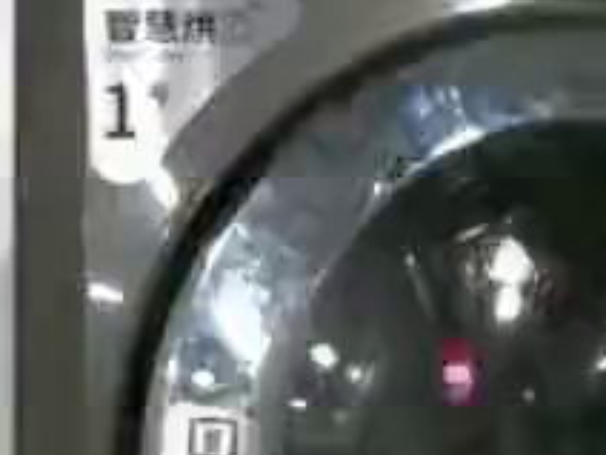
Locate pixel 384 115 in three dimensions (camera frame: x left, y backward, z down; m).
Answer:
(-0.051, -0.586, -0.068)

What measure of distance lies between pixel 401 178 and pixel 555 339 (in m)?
0.15

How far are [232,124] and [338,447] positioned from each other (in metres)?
0.20

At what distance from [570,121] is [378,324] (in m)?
0.18

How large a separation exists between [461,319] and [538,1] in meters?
0.21

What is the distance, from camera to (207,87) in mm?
574

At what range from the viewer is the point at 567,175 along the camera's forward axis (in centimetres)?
61.3

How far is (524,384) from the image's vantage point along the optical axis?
59.6 cm

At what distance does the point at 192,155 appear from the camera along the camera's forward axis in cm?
56.5

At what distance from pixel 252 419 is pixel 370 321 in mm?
98

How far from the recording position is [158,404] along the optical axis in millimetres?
534

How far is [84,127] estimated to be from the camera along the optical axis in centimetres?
56.4

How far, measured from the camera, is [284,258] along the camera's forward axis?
21.91 inches

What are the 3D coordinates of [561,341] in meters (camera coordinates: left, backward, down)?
(-0.170, -0.604, 0.075)

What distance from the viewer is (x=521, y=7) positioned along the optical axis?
2.029ft

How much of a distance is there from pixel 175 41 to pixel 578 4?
0.27 meters

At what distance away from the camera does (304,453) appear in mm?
562

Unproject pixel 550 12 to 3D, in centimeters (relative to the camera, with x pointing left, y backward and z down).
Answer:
(-16.3, -61.9, -14.0)
